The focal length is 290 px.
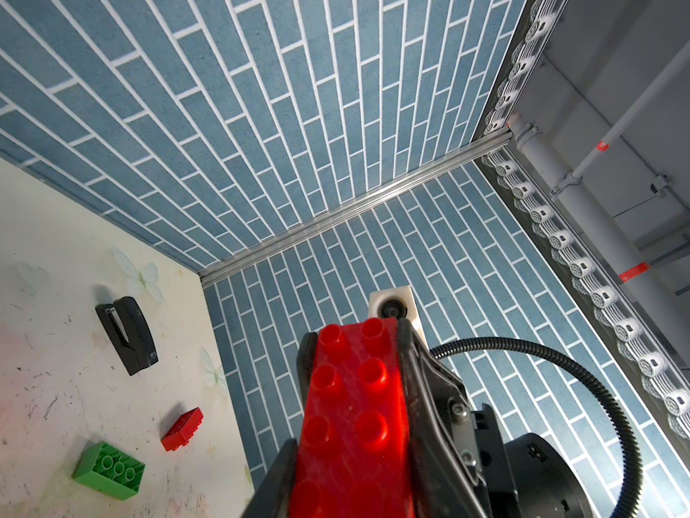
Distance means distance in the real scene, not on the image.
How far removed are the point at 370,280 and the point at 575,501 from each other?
628 millimetres

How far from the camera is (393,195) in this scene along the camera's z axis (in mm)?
857

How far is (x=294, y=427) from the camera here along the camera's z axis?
25.60 inches

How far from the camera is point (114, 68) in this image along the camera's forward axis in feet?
1.28

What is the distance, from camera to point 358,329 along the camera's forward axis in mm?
108

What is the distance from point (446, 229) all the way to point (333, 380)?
0.78m

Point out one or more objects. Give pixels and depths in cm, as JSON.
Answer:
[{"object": "red brick", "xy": [352, 417], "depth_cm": 8.1}]

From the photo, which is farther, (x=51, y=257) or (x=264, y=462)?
(x=264, y=462)

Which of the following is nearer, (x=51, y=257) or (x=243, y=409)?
(x=51, y=257)

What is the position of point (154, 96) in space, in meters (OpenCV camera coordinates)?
(-0.267, -0.212, 0.431)

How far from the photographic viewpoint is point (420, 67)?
585 millimetres

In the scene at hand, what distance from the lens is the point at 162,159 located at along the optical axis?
511 mm

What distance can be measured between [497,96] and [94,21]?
2.645 feet

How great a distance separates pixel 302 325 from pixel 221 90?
19.38 inches

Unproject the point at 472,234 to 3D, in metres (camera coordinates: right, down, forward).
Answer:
(0.353, -0.061, 0.798)

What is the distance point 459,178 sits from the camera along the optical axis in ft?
2.85

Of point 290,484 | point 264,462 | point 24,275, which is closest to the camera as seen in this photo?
point 290,484

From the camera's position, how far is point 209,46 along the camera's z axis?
1.348 ft
